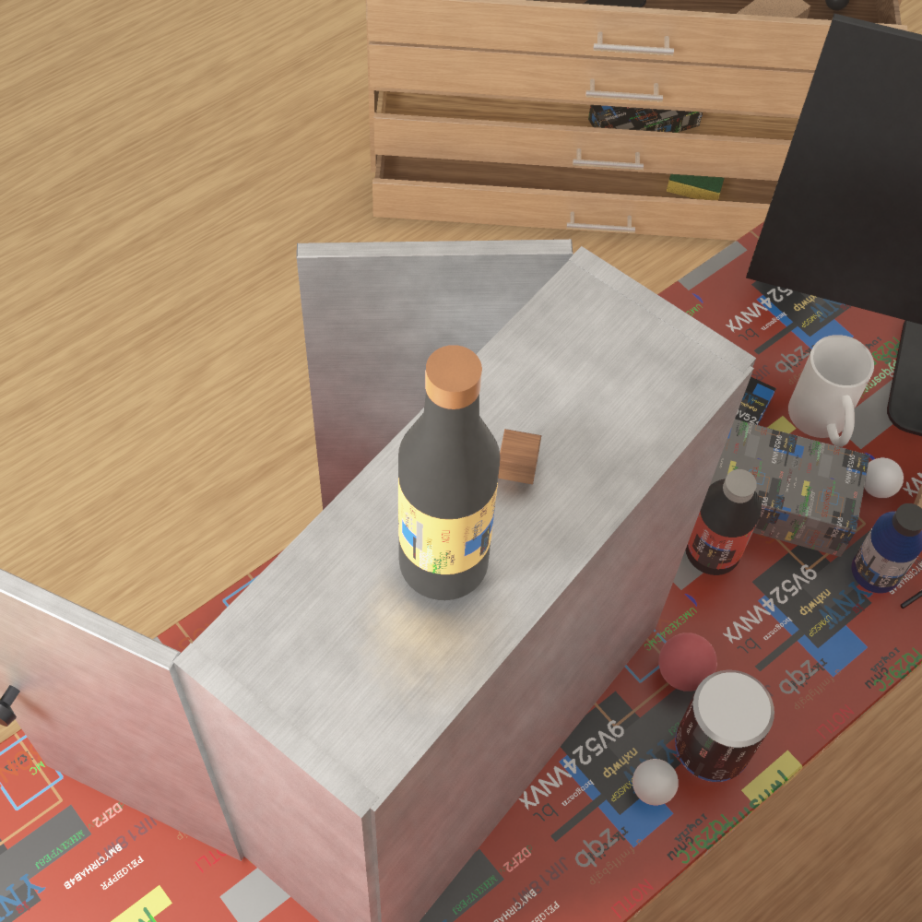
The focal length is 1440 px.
Q1. does the bottle located at (889, 549) exceed 2.3 metres in distance from the camera
A1. nope

Q2. Which one is deeper in the image, the cube located at (519, 456) or the ball located at (687, 661)?
A2. the ball

Q3. By what amount is pixel (836, 784) deeper than pixel (380, 369)?
A3. approx. 0.96 metres

Q4. How far off is pixel (110, 267) from whoever took this picture?
A4. approx. 2.62 metres

Q5. Work out how far pixel (110, 267) is from the cube located at (519, 456).
A5. approx. 1.81 metres

Q6. Not the pixel distance, the real one: how far is the bottle located at (889, 549) from the ball located at (687, 661)?
A6. approx. 0.23 metres

